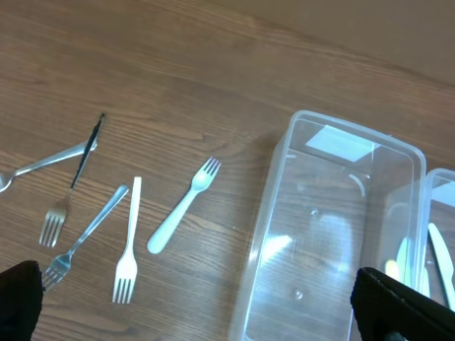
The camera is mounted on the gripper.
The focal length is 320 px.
[request] Determine the axial distance between the fingertips and the forks at (177, 208).
[reply] 0.308 m.
[request] Is the bare container at (327, 252) sitting left or right of the fingertips?
[reply] Right.
[request] The forks at (177, 208) - right of the hand or not? Answer yes or no.
[reply] No.
[request] Compute the depth of the bare container at (327, 252) in camera coordinates.
[reply] 0.460 m.
